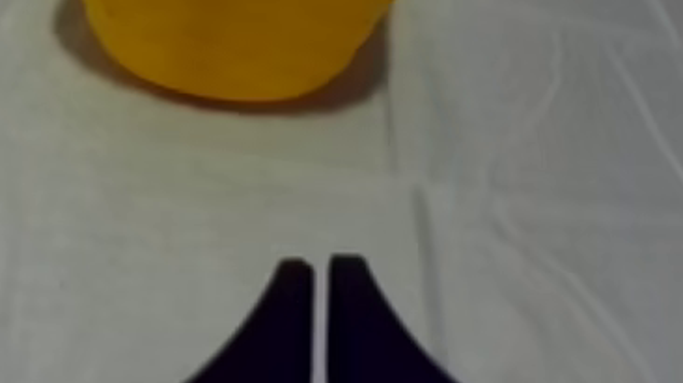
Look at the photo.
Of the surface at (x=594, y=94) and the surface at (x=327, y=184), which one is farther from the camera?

surface at (x=594, y=94)

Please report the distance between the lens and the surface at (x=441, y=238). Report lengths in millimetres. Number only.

332

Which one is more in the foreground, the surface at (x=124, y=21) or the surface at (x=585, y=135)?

surface at (x=124, y=21)

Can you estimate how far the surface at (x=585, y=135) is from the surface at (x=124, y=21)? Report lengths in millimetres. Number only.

261

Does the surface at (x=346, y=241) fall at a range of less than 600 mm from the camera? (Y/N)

Y.

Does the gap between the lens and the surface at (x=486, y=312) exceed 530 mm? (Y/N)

N.

